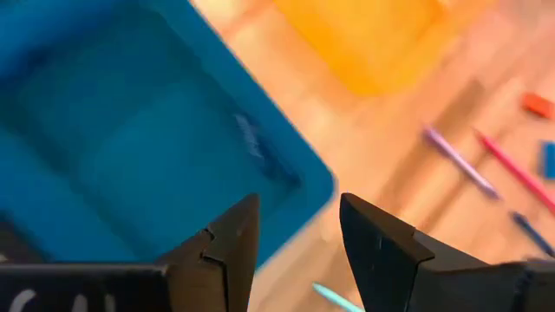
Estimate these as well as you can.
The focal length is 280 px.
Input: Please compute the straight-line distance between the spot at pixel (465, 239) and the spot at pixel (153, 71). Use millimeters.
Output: approx. 396 mm
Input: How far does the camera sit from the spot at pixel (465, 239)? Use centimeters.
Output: approx. 33.7 cm
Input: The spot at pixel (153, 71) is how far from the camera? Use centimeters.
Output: approx. 26.8 cm
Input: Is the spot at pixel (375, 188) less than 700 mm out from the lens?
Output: yes
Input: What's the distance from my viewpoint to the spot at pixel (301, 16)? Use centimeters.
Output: approx. 29.8 cm
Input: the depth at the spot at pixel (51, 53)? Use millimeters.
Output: approx. 244 mm
